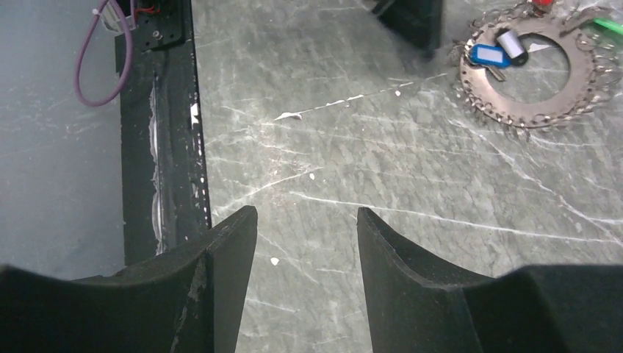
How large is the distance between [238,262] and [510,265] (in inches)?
12.04

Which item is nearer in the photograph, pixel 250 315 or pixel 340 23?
pixel 250 315

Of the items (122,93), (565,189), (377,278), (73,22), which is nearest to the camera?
(377,278)

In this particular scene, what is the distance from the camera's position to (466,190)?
34.1 centimetres

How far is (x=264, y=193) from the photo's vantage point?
386 mm

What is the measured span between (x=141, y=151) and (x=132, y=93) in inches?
3.74

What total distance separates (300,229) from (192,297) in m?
0.29

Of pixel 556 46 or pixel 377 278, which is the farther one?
pixel 556 46

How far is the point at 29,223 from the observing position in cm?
44.1

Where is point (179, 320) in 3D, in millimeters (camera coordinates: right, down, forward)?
(-30, 31, 68)

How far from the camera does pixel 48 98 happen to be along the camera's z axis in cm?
48.9

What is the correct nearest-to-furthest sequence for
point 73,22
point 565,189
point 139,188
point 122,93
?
point 565,189, point 139,188, point 122,93, point 73,22

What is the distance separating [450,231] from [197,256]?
1.001 ft

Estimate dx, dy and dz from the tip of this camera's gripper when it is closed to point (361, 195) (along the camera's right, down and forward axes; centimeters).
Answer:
(5.5, 0.5, 21.3)

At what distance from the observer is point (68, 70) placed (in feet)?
1.62

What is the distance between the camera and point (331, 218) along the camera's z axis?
0.36 metres

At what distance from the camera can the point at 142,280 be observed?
65 mm

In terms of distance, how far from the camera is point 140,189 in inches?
16.36

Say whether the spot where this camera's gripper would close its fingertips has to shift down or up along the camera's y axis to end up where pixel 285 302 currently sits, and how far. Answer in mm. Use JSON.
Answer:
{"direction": "down", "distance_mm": 122}

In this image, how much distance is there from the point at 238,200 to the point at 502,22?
0.38 metres

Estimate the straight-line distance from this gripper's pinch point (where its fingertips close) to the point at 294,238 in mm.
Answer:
225

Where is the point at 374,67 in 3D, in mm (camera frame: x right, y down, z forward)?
(71, -134, 396)

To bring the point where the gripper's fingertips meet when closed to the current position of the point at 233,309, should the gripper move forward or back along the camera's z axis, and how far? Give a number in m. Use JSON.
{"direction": "back", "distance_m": 0.039}

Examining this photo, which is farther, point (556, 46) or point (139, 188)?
point (139, 188)

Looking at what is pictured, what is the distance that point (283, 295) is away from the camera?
0.35 meters

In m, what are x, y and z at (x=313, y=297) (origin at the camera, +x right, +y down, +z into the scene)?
(-0.004, 0.133, 0.347)

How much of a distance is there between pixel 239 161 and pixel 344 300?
20.7 centimetres
